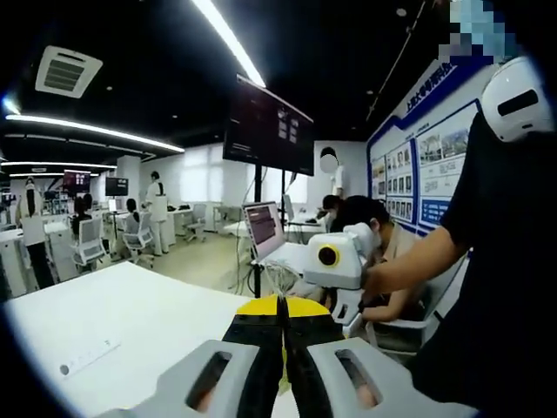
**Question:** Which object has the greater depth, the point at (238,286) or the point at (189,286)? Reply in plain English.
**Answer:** Of the point at (238,286) and the point at (189,286), the camera is farther from the point at (238,286).

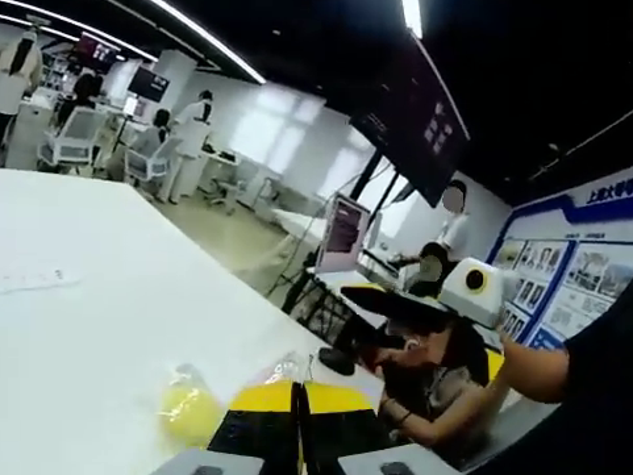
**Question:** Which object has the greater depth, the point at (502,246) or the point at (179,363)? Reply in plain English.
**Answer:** Of the point at (502,246) and the point at (179,363), the camera is farther from the point at (502,246).

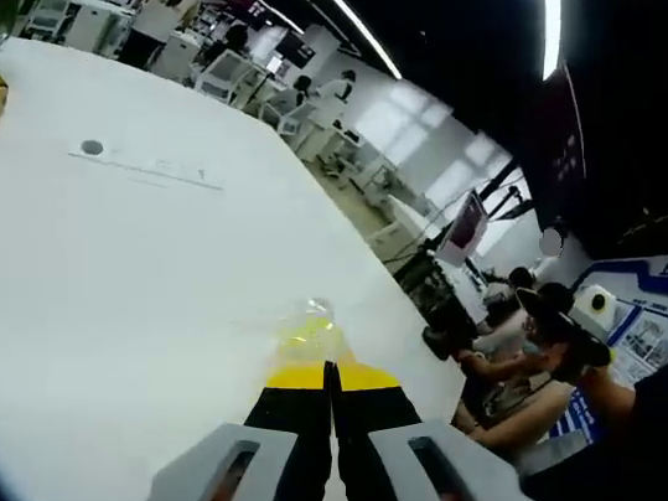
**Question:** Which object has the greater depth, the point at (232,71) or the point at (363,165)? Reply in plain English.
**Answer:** Of the point at (232,71) and the point at (363,165), the camera is farther from the point at (363,165).

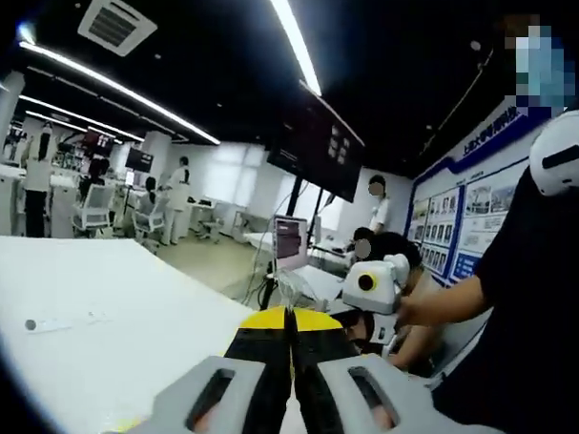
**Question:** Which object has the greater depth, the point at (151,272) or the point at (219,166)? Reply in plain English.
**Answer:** Of the point at (151,272) and the point at (219,166), the camera is farther from the point at (219,166).

